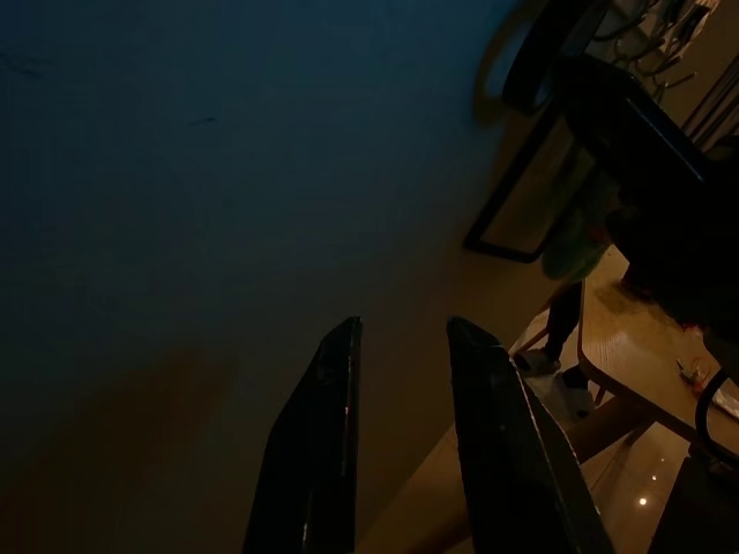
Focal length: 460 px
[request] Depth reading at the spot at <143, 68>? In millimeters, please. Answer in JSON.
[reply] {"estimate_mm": 90}
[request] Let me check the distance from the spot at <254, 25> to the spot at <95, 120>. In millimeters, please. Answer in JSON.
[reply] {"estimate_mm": 38}
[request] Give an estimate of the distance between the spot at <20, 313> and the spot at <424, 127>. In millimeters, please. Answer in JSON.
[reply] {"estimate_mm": 128}
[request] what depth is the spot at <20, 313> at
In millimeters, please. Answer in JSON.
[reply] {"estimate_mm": 106}
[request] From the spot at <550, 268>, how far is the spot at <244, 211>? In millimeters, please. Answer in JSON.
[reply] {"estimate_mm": 242}
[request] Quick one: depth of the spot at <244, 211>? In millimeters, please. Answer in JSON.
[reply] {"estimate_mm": 130}
